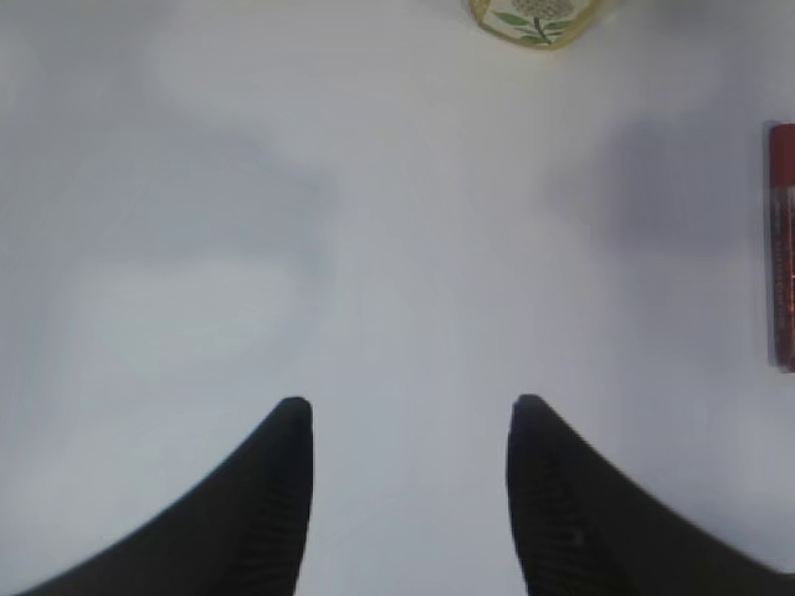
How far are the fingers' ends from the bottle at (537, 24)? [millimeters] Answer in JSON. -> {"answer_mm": 242}
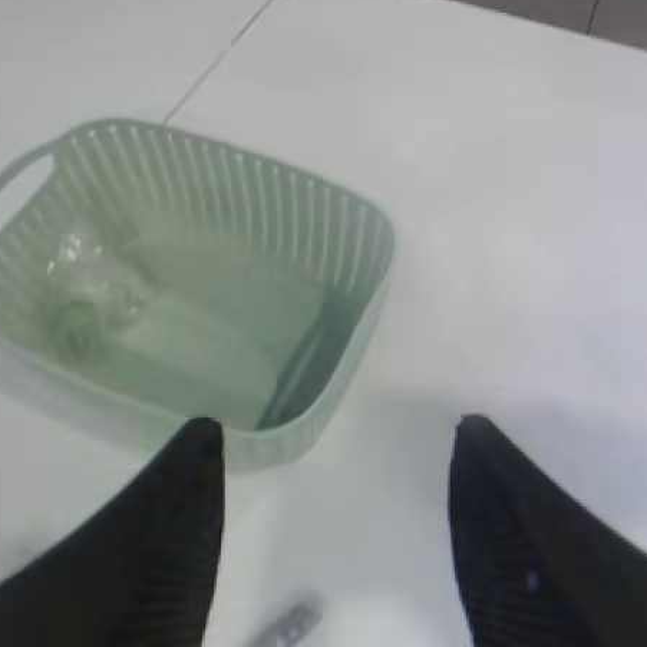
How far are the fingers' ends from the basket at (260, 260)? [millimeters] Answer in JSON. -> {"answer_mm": 338}
